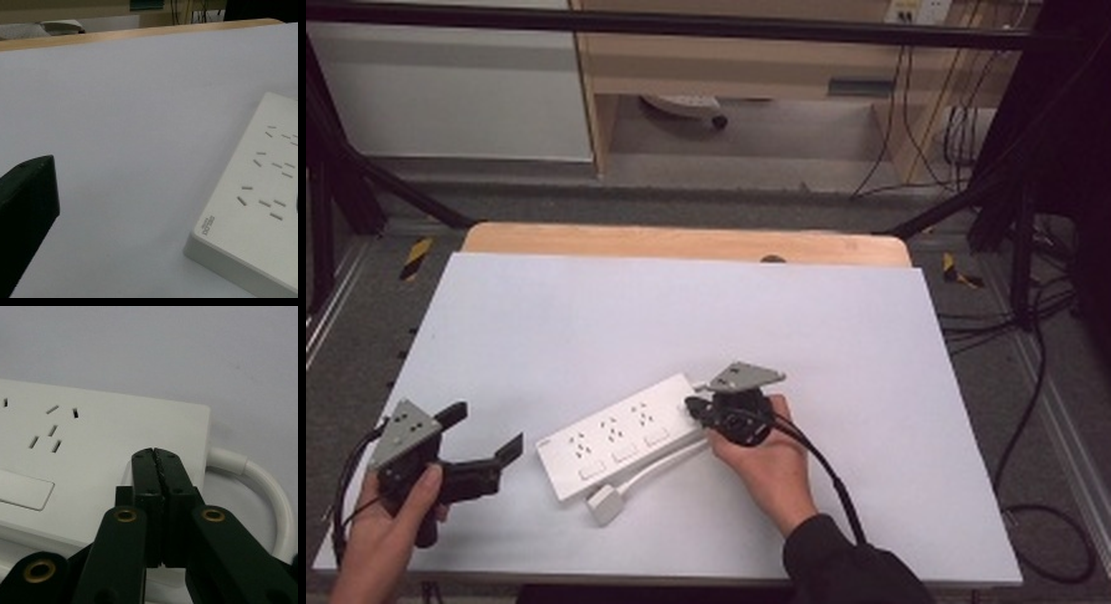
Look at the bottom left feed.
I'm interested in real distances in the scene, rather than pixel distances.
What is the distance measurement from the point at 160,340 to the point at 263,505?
0.16m

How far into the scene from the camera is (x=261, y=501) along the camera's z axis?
135 mm

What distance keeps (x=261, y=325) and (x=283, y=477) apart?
0.15 metres

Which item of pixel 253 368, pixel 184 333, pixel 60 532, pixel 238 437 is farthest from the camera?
pixel 184 333

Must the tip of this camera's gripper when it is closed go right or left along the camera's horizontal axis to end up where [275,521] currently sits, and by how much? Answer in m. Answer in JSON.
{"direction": "right", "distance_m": 0.057}

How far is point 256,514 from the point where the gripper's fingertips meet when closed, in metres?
0.06

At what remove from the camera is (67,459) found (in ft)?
0.41

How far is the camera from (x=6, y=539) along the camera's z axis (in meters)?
0.12

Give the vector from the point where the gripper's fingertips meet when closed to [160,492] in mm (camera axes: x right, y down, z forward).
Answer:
(2, 4, -36)

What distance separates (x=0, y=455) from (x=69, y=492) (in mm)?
43

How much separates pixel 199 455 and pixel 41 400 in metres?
0.09

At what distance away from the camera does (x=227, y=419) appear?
0.555 feet

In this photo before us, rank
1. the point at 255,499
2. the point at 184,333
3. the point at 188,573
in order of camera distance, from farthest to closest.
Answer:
the point at 184,333 > the point at 255,499 > the point at 188,573

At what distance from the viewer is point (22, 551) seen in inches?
4.80

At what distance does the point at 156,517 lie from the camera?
7.6 centimetres

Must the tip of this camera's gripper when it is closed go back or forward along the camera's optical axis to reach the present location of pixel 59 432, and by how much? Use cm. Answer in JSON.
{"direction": "forward", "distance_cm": 2.1}

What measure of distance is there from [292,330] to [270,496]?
16.6 cm

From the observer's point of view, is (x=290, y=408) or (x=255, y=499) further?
(x=290, y=408)

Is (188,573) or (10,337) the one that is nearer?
(188,573)

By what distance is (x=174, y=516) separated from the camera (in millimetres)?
76

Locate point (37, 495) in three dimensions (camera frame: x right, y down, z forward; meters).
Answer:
(-0.047, 0.017, 0.112)

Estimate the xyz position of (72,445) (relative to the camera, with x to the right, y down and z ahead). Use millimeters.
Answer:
(-37, -4, 128)

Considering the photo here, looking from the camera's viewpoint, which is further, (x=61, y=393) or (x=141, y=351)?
(x=141, y=351)

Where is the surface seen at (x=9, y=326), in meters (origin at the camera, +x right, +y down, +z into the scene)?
(-0.134, -0.123, 0.248)

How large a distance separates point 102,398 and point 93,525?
7.3cm

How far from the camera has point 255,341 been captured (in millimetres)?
219

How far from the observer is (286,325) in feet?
0.77
